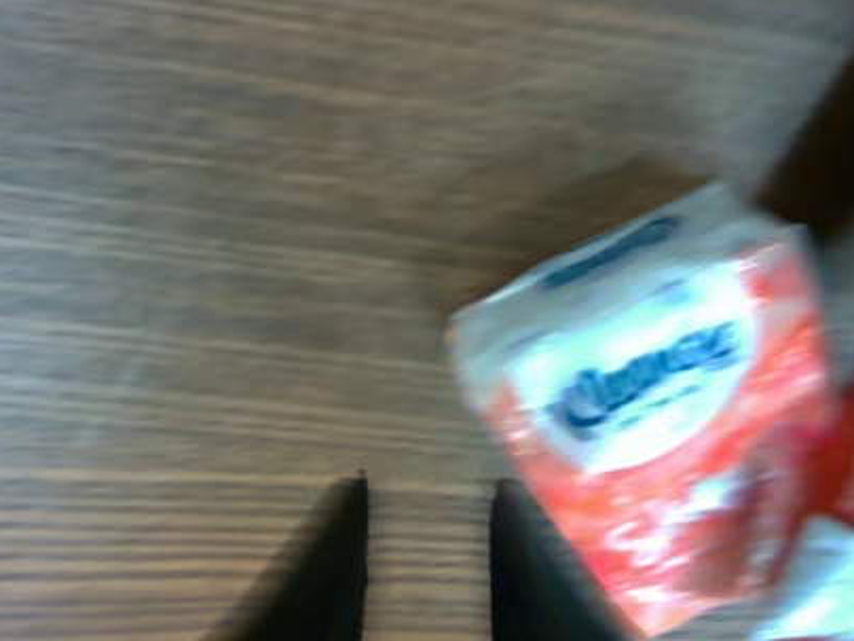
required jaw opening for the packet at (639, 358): 0.049 m
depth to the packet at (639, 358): 0.099 m
